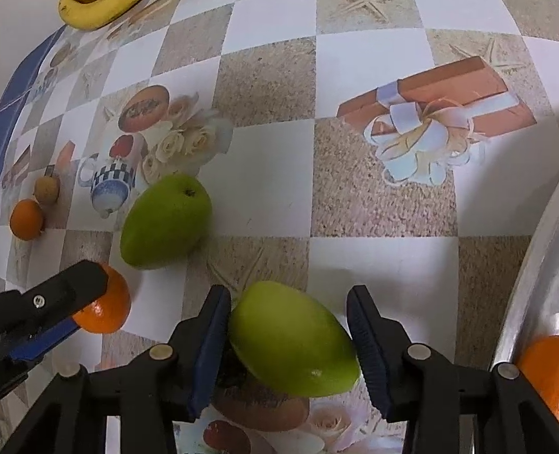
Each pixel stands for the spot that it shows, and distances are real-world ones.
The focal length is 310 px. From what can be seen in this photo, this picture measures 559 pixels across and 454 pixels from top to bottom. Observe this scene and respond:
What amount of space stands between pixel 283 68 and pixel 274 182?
0.242 feet

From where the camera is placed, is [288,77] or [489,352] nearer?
[489,352]

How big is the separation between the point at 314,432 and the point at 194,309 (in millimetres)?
87

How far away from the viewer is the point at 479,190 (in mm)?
120

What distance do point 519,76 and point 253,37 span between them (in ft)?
0.560

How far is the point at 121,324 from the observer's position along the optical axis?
14.0 centimetres

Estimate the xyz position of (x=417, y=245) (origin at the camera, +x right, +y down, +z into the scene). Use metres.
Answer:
(0.059, 0.009, 0.125)

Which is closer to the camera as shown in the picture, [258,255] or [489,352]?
[489,352]

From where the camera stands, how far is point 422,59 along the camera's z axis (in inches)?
5.53

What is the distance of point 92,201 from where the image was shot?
0.206m

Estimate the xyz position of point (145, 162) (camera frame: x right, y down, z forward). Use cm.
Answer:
(-8.9, -4.2, 19.2)

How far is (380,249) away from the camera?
13.1cm

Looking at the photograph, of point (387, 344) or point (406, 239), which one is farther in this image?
point (406, 239)

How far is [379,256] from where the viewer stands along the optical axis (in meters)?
0.130

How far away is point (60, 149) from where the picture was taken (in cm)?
24.5

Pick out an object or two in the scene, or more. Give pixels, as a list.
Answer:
- smooth green mango-shaped fruit [294,339]

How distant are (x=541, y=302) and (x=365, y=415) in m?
0.089

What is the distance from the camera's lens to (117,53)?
0.815ft
